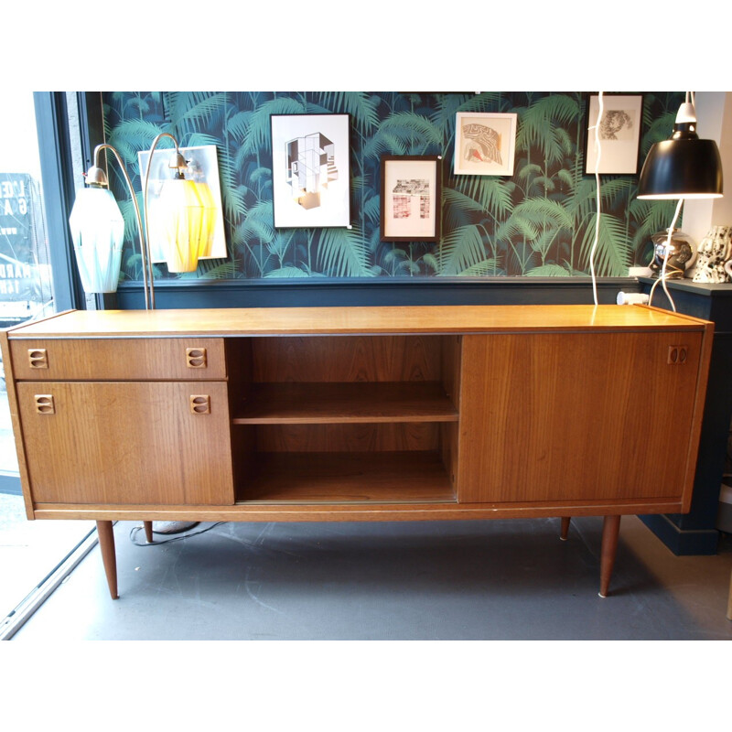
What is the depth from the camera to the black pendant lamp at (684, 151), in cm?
173.6
